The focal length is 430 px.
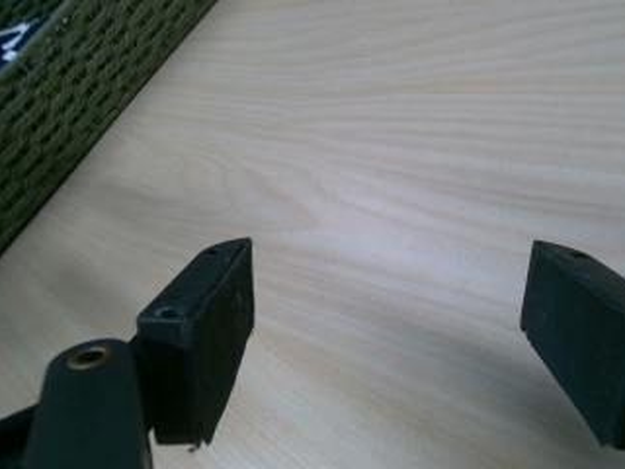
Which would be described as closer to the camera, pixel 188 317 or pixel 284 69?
pixel 188 317

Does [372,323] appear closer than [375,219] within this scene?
Yes

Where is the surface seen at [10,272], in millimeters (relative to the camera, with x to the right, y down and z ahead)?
(-211, 27, 314)

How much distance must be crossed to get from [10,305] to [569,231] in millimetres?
325

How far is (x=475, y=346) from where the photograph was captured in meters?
0.132

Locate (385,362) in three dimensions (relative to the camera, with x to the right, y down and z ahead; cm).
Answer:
(2.5, 4.4, 14.4)

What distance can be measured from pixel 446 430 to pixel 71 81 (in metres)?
0.351

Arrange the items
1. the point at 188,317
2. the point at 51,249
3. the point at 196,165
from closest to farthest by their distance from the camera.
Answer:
1. the point at 188,317
2. the point at 196,165
3. the point at 51,249

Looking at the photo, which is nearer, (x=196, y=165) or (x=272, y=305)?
(x=272, y=305)

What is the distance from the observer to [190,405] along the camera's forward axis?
0.224ft

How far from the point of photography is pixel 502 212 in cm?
15.1

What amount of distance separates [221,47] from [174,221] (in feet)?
0.545

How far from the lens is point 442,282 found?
0.488ft

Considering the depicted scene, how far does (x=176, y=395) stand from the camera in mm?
68

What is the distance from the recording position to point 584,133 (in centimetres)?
14.9

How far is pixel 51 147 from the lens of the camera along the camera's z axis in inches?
13.18

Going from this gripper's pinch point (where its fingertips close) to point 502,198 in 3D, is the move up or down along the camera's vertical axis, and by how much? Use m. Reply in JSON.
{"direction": "up", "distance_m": 0.020}

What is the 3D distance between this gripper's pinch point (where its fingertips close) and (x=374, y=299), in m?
0.051

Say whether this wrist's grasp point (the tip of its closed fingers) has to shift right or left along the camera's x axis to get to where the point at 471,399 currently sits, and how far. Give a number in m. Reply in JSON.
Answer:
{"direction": "right", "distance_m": 0.030}

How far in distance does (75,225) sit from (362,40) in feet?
0.747

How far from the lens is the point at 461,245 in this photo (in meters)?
0.152

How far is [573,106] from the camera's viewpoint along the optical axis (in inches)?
6.21

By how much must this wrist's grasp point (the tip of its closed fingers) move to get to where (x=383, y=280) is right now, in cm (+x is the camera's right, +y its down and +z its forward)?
(0.9, 1.1, 5.0)

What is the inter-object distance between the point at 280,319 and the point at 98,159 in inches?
9.56

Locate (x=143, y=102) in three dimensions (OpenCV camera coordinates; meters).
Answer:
(-0.137, -0.107, 0.357)

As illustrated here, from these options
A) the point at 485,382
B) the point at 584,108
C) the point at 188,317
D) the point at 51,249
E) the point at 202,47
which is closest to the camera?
the point at 188,317

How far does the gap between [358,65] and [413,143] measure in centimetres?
7.7
